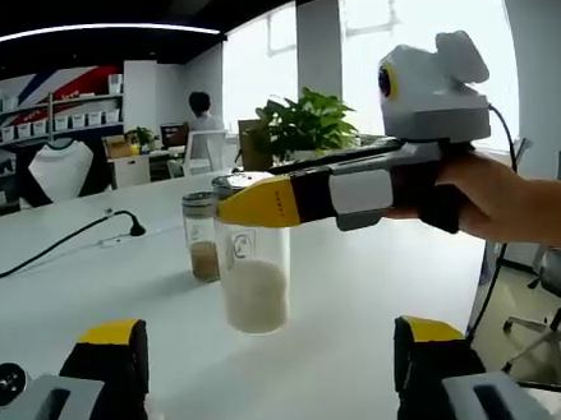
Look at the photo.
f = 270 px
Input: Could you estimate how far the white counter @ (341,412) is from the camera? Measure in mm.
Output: About 169 millimeters
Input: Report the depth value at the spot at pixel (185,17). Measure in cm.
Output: About 298.8 centimeters
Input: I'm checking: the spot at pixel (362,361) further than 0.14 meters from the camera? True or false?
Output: True
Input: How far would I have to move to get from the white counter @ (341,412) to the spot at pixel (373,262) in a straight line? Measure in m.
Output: About 0.283 meters
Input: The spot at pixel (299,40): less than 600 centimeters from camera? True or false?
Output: True
